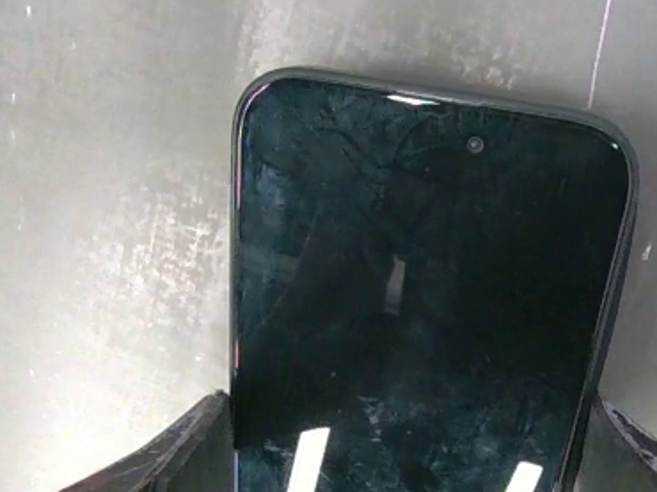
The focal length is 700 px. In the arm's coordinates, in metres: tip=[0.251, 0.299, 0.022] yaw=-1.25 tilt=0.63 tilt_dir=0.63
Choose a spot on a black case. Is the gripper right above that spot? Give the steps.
Black case: pixel (460, 293)
Going straight down, the gripper lands at: (415, 411)
Error right in the image ≈ 0.011 m
Error up in the image ≈ 0.029 m
Image right, in the arm's axes = (cos(yaw), sin(yaw)) = (cos(-1.25), sin(-1.25)) = (0.315, -0.949)
Image up, in the arm's axes = (-sin(yaw), cos(yaw)) = (0.949, 0.315)
Move = error right × image right + error up × image up = 0.011 × (0.315, -0.949) + 0.029 × (0.949, 0.315) = (0.031, -0.001) m
Target = tip + move = (0.251, 0.299) + (0.031, -0.001) = (0.282, 0.298) m
Length of the move = √(0.031² + (-0.001)²) = 0.031 m
Lined up (within 0.02 m)? 0.031 ≥ 0.02, so no
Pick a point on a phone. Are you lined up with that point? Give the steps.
Phone: pixel (416, 400)
Going straight down, the gripper lands at: (415, 411)
Error right in the image ≈ 0.002 m
Error up in the image ≈ 0.007 m
Image right, in the arm's axes = (cos(yaw), sin(yaw)) = (cos(-1.25), sin(-1.25)) = (0.315, -0.949)
Image up, in the arm's axes = (-sin(yaw), cos(yaw)) = (0.949, 0.315)
Move = error right × image right + error up × image up = 0.002 × (0.315, -0.949) + 0.007 × (0.949, 0.315) = (0.007, 0.000) m
Target = tip + move = (0.251, 0.299) + (0.007, 0.000) = (0.258, 0.299) m
Length of the move = √(0.007² + 0.000²) = 0.007 m
Lined up (within 0.02 m)? 0.007 < 0.02, so yes
